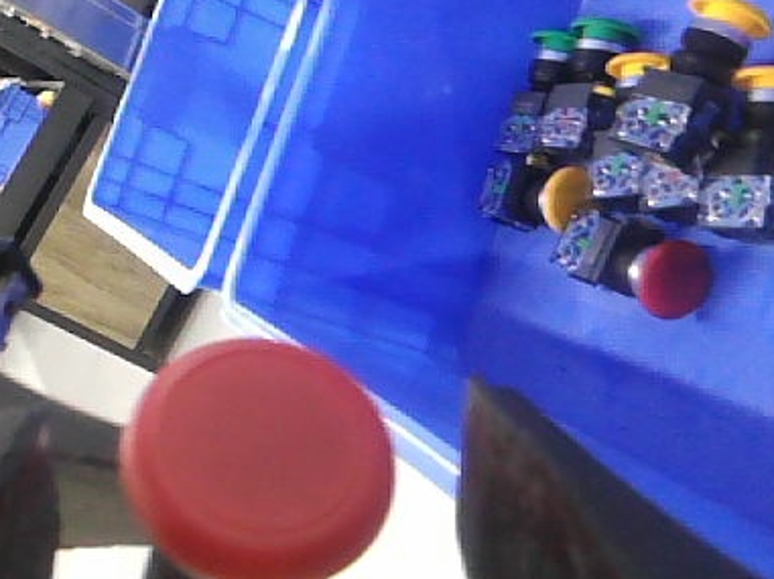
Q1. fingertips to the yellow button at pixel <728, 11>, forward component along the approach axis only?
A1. Approximately 0.351 m.

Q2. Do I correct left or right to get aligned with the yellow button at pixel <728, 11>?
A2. Right, no doubt.

